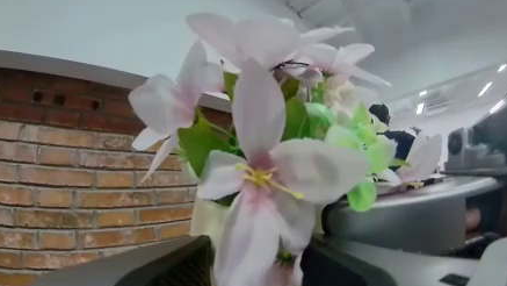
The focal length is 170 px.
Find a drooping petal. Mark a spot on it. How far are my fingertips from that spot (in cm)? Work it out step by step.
Where the fingertips would meet: at (255, 231), depth ≈ 11.0 cm
Drooping petal: at (221, 180), depth ≈ 8.6 cm
Ahead = object depth - fingertip depth = 8.6 - 11.0 = -2.4 cm
Right of the fingertips ≈ -1.9 cm
Down from the fingertips ≈ -3.9 cm
Distance = √(ahead² + right² + down²) = √((-2.4)² + (-1.9)² + (-3.9)²) = 5.0 cm
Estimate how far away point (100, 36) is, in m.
0.345
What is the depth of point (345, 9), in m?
1.654
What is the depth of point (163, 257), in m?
0.061
